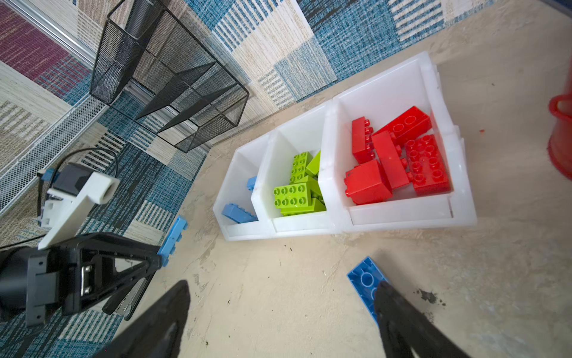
How should I move, left or right, to get my gripper in line with the light blue lego located at (175,234)?
Answer:
left
gripper pushed 0.3 m where it points... still short of the light blue lego located at (175,234)?
Answer:
no
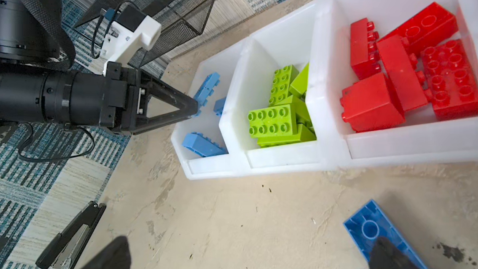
How should I move, left or right, to get my gripper in line with the light blue lego located at (205,89)?
Answer:
left
gripper pushed 0.1 m where it points... still short of the light blue lego located at (205,89)?
Answer:
yes
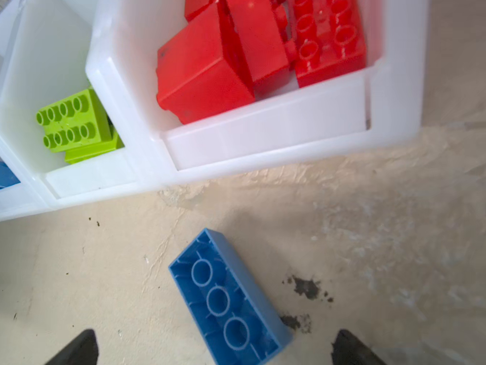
How should I move, left or right, to get my gripper in line with the blue lego located at (245,333)?
Answer:
right
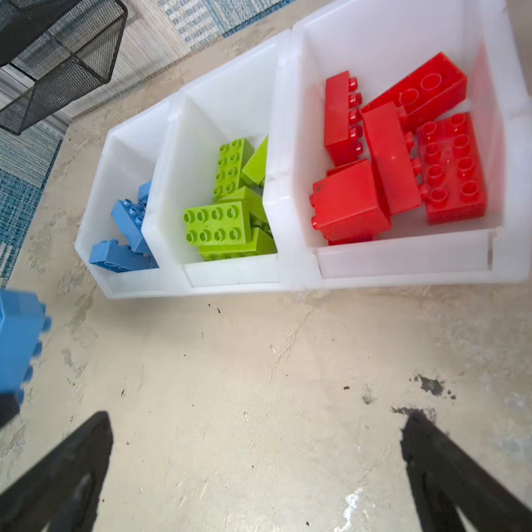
How should I move, left or right, to get my gripper in line with the light blue lego located at (128,215)?
Answer:
left
